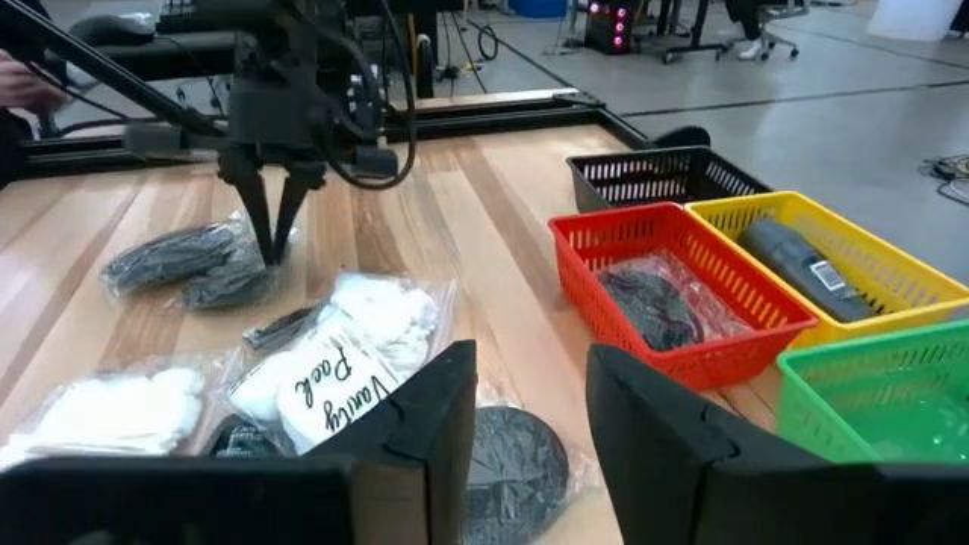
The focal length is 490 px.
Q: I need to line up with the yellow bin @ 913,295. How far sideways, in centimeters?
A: 27.8 right
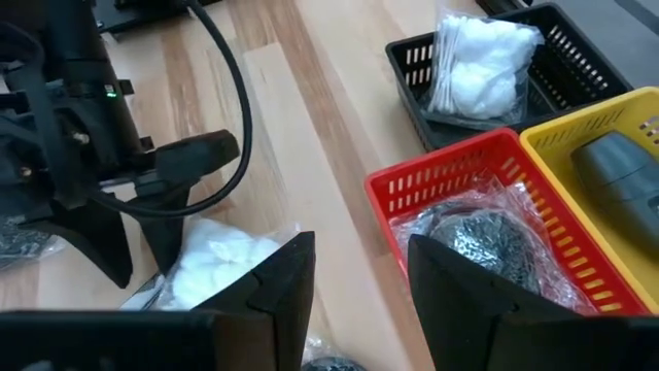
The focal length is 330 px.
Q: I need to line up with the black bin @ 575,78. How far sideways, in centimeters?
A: 19.7 right
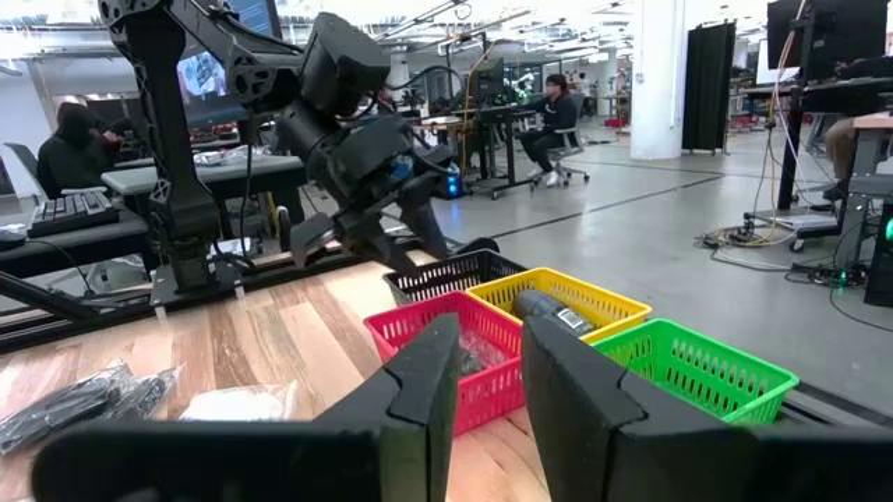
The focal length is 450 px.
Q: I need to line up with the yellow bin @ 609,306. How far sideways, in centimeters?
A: 14.9 right
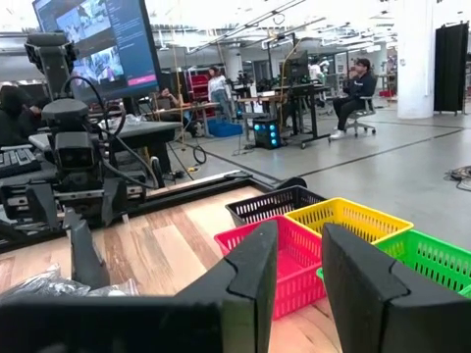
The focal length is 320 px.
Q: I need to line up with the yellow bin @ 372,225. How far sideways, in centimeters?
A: 14.0 right
